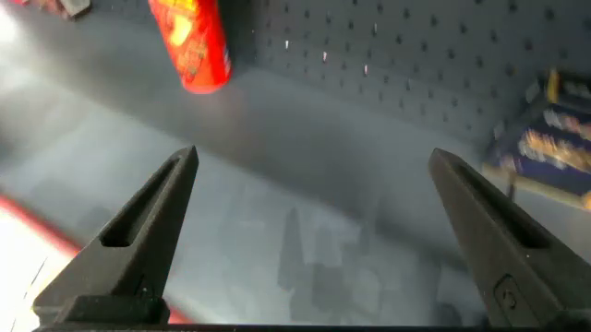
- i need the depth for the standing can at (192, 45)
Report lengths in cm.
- 33.2 centimeters
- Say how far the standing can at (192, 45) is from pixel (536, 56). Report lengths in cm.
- 33.0 centimeters
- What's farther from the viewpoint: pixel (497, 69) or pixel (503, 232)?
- pixel (497, 69)
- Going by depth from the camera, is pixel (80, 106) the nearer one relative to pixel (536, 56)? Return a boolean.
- false
